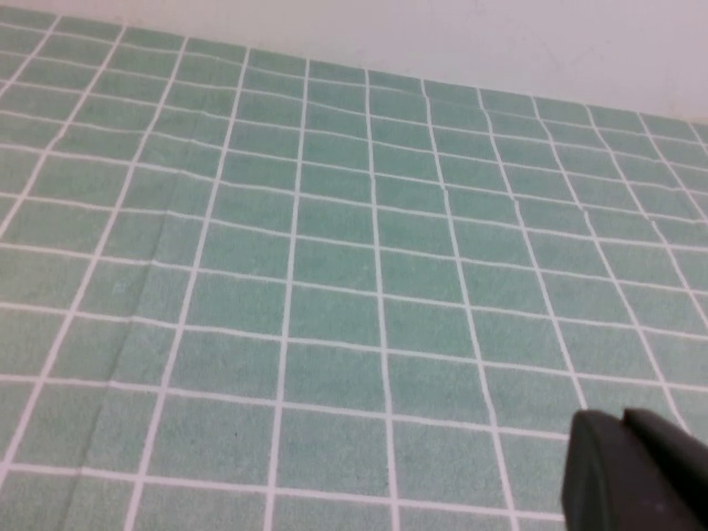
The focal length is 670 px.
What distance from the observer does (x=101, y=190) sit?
0.387 m

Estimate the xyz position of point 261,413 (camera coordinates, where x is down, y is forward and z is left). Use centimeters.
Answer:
(6.1, 29.2, 3.6)

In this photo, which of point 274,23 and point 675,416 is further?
point 274,23

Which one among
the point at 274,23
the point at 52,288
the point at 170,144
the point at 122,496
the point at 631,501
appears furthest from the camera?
the point at 274,23

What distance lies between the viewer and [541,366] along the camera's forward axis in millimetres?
355

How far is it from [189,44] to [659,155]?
1.326 feet

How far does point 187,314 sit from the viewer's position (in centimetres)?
32.7

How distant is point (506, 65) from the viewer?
0.591m

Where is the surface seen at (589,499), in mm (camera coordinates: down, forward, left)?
(33, 98, -35)

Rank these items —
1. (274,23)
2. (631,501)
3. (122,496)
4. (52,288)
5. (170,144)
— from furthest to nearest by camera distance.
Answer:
1. (274,23)
2. (170,144)
3. (52,288)
4. (122,496)
5. (631,501)

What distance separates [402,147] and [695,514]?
439mm

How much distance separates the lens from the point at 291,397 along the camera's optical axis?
0.303 metres

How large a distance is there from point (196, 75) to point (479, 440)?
1.169ft

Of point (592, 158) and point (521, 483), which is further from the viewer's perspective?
point (592, 158)

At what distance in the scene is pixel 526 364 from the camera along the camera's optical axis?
1.159 ft

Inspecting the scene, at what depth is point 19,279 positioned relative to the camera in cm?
32.4

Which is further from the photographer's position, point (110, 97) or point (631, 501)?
point (110, 97)

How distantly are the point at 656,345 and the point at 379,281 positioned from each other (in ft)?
0.535

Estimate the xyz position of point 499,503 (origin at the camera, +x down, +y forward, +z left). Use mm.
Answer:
(98, 286, -66)

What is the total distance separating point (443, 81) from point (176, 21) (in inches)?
9.18

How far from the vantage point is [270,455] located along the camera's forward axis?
27.8 cm

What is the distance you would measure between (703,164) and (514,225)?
233 mm

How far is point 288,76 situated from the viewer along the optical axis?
54.7 cm
